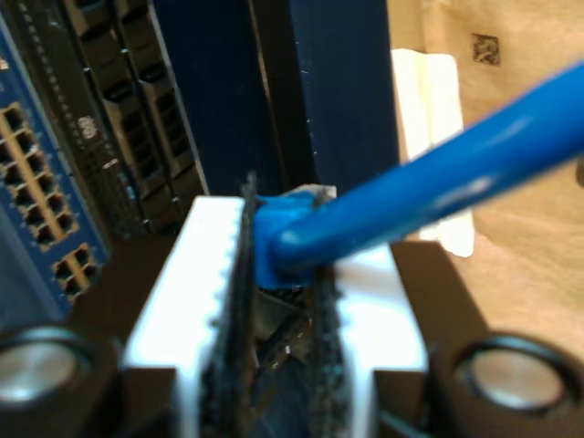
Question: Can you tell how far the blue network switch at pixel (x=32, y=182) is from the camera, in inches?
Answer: 13 in

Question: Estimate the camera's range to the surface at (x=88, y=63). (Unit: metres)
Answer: 0.32 m

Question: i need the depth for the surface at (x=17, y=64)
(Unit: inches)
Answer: 12 in

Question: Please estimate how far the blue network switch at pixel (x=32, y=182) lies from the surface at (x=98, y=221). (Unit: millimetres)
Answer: 49 mm

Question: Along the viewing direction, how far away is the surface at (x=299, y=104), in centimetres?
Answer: 50 cm

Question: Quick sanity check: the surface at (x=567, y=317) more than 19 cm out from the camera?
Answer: yep

